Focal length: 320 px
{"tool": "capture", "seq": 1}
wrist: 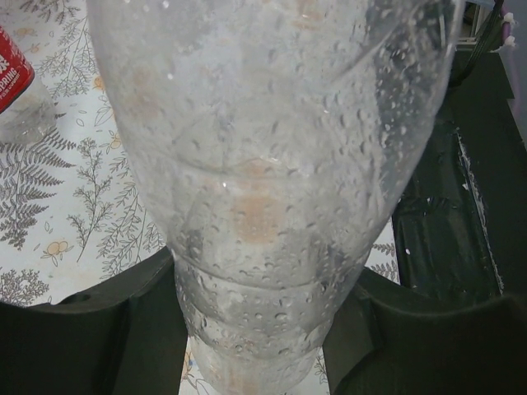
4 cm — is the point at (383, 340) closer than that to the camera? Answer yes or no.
No.
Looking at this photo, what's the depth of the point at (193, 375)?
21.2 cm.
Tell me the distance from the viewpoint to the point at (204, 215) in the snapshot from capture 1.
6.6 cm.
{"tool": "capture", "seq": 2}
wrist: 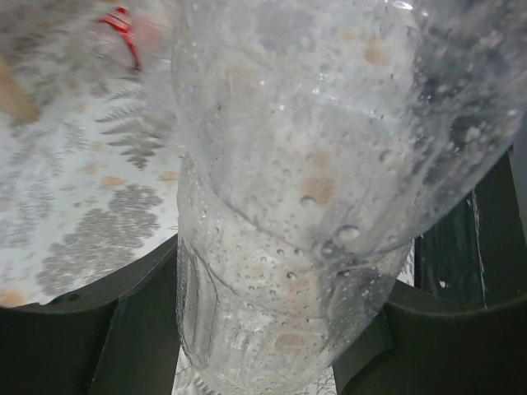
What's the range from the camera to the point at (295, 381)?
9.9 cm.
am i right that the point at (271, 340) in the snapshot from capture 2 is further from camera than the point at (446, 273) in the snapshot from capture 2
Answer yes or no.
No.
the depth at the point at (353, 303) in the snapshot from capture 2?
8.2 cm.
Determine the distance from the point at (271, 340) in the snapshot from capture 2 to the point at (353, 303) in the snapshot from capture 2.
2.4 cm.
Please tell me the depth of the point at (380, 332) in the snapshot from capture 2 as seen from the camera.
7.5 cm.
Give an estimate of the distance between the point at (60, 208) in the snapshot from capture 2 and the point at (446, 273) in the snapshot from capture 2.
39.2 cm.
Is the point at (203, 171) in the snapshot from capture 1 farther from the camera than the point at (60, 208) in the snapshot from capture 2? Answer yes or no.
No.
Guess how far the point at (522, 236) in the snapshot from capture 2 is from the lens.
35.4 cm.
